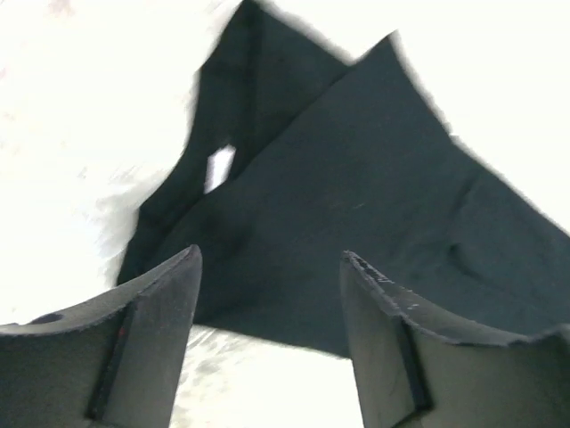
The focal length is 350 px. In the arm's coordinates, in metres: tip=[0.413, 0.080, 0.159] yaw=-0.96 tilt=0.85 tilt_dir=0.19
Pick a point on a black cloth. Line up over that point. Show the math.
Black cloth: pixel (349, 165)
Spot straight below the gripper: (202, 217)
Gap right in the picture ≈ 0.134 m
Gap up in the picture ≈ 0.043 m
Picture right, in the arm's axes = (cos(yaw), sin(yaw)) = (cos(-0.96), sin(-0.96)) = (0.574, -0.819)
Picture up, in the arm's axes = (-sin(yaw), cos(yaw)) = (0.819, 0.574)
Move = gap right × picture right + gap up × picture up = 0.134 × (0.574, -0.819) + 0.043 × (0.819, 0.574) = (0.112, -0.085) m
Target = tip + move = (0.413, 0.080) + (0.112, -0.085) = (0.525, -0.005) m
Length of the move = √(0.112² + (-0.085)²) = 0.141 m
Lined up already (within 0.02 m)? 0.141 ≥ 0.02, so no
